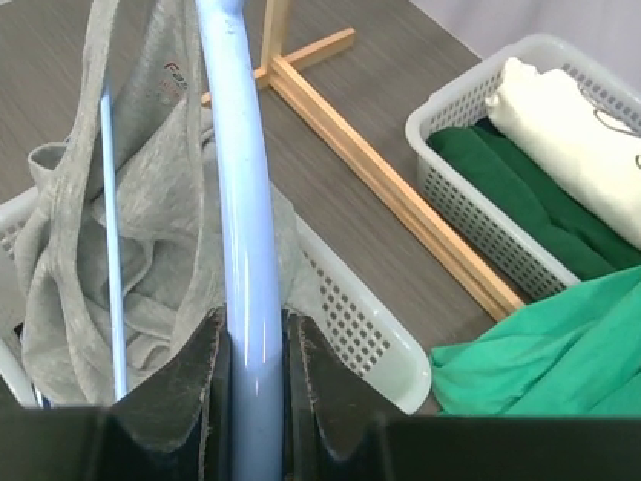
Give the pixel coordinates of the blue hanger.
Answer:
(238, 117)

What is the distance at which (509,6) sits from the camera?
2.500ft

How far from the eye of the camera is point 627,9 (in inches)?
26.00

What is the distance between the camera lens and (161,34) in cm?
23.7

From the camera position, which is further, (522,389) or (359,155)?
(359,155)

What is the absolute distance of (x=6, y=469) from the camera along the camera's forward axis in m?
0.031

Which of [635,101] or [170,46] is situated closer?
[170,46]

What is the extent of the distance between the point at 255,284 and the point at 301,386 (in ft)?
0.098

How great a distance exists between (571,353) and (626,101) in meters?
0.343

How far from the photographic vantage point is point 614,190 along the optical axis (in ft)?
2.020

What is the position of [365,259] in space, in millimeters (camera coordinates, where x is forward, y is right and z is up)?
(644, 47, -21)

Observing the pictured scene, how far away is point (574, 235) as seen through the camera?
617mm

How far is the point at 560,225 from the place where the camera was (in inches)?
24.47

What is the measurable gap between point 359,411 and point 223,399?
0.022m

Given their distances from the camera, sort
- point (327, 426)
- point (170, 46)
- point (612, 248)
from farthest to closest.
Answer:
point (612, 248)
point (170, 46)
point (327, 426)

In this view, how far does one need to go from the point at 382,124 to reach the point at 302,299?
0.360 m

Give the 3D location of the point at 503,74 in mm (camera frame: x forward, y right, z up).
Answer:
(661, 195, 178)

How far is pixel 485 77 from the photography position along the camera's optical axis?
66.9cm
